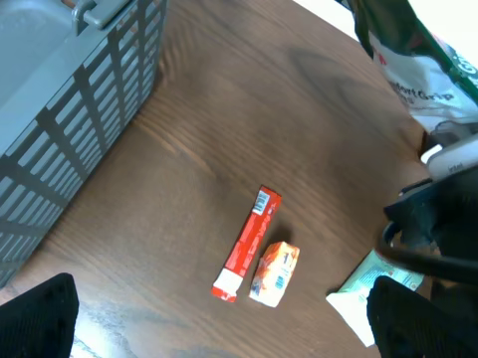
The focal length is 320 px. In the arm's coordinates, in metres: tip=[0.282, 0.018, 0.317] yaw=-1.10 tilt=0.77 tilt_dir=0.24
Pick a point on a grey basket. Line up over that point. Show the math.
Grey basket: pixel (5, 152)
Spot straight below the gripper: (167, 278)
Error right in the picture ≈ -0.109 m
Error up in the picture ≈ 0.072 m
Picture right, in the arm's axes = (cos(yaw), sin(yaw)) = (cos(-1.10), sin(-1.10)) = (0.454, -0.891)
Picture up, in the arm's axes = (-sin(yaw), cos(yaw)) = (0.891, 0.454)
Move = error right × picture right + error up × picture up = -0.109 × (0.454, -0.891) + 0.072 × (0.891, 0.454) = (0.015, 0.130) m
New position = tip + move = (0.282, 0.018) + (0.015, 0.130) = (0.297, 0.148) m
Distance to move = √(0.015² + 0.130²) = 0.131 m
Lined up before moving (within 0.02 m)? 0.131 ≥ 0.02, so no
